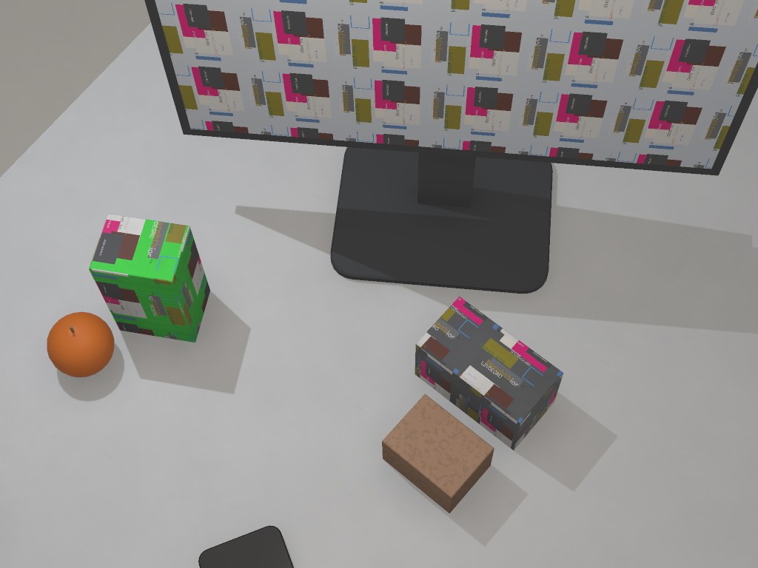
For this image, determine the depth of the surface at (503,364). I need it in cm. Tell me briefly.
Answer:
The surface at (503,364) lies at roughly 103.4cm from the camera.
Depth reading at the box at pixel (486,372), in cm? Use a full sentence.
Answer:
The picture puts the box at pixel (486,372) at a depth of 103.1cm.
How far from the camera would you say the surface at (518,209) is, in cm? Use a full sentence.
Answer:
From the look of it, the surface at (518,209) is 118.1cm from the camera.
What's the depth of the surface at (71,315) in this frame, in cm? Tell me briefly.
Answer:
The scene depth at the surface at (71,315) is 108.7cm.
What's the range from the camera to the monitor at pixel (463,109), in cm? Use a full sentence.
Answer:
In this image, the depth of the monitor at pixel (463,109) is roughly 102.0cm.
